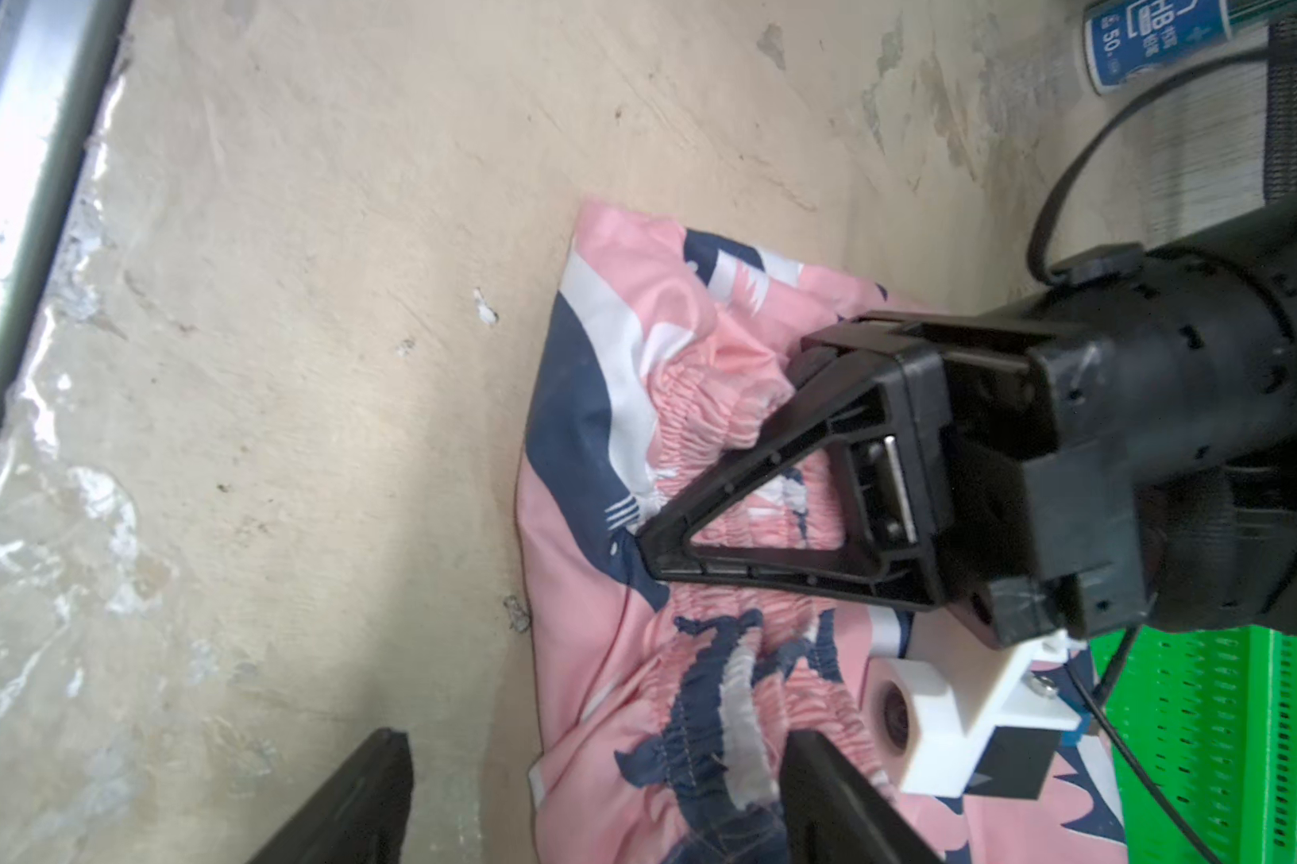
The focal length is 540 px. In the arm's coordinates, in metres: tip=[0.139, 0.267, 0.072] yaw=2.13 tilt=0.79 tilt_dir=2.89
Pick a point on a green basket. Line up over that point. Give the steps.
Green basket: pixel (1219, 705)
Going straight down, the gripper lands at: (468, 670)
Error right in the picture ≈ 0.392 m
Error up in the picture ≈ -0.061 m
Picture right, in the arm's axes = (cos(yaw), sin(yaw)) = (cos(2.13), sin(2.13)) = (-0.531, 0.848)
Picture up, in the arm's axes = (-sin(yaw), cos(yaw)) = (-0.848, -0.531)
Move = error right × picture right + error up × picture up = 0.392 × (-0.531, 0.848) + (-0.061) × (-0.848, -0.531) = (-0.156, 0.365) m
New position = tip + move = (0.139, 0.267) + (-0.156, 0.365) = (-0.017, 0.632) m
Distance to move = √((-0.156)² + 0.365²) = 0.397 m
Lined up before moving (within 0.02 m)? 0.397 ≥ 0.02, so no
